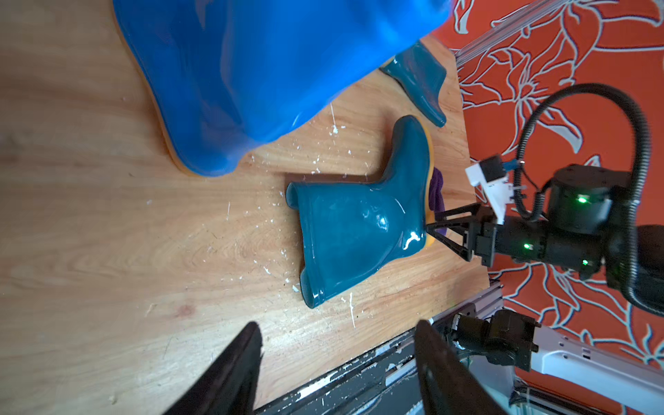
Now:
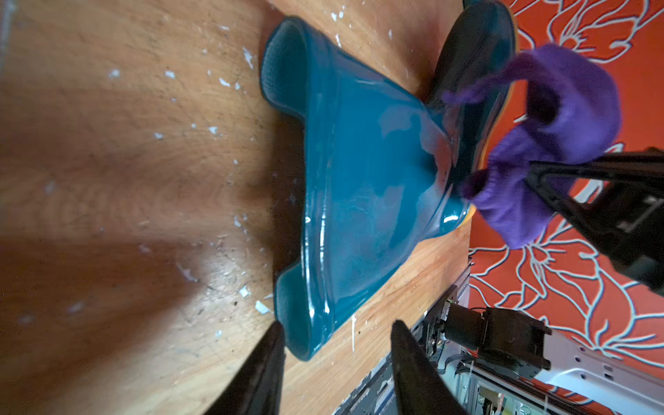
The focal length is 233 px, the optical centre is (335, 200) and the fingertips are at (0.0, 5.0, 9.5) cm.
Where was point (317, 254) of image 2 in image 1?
[311, 262]
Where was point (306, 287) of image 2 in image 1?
[309, 278]
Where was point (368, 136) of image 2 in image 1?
[333, 209]
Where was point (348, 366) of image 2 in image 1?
[352, 336]
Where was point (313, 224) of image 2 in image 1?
[307, 248]
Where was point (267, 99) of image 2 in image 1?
[288, 205]
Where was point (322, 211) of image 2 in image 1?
[311, 243]
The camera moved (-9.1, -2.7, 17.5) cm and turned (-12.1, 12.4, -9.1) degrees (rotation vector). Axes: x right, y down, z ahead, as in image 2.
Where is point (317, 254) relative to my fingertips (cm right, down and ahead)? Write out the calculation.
Match in image 1: (311, 262)
Lens distortion: small
Without the rotation = (311, 262) rotated by (12.1, -12.4, 9.1) degrees = (254, 205)
Parallax in x = 254 - 317 = -63 px
Pixels from centre = 254 - 335 = -81 px
Depth = (focal length × move right - pixels from centre × move ahead) / parallax = (233 × (-9.1) - (-81) × 17.5) / (-63) = (-2120.3 - (-1417.5)) / (-63) = -702.8 / (-63) = 11.2 cm
Right of the camera ≈ -0.9 cm
Down from the camera ≈ 2.4 cm
From the fingertips = (right, down, depth) - fingertips = (-0.9, 2.4, 11.2) - (0.0, 5.0, 9.5) = (-0.9, -2.6, 1.7) cm
Is that point where the fingertips would close? no
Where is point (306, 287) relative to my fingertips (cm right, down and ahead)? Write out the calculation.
Match in image 1: (309, 278)
Lens distortion: small, but non-square pixels can throw off triangulation
Estimated depth ≈ 11.4 cm
Right of the camera ≈ -1.4 cm
Down from the camera ≈ 4.0 cm
From the fingertips = (right, down, depth) - fingertips = (-1.4, 4.0, 11.4) - (0.0, 5.0, 9.5) = (-1.4, -1.0, 1.9) cm
Is that point where the fingertips would close? no
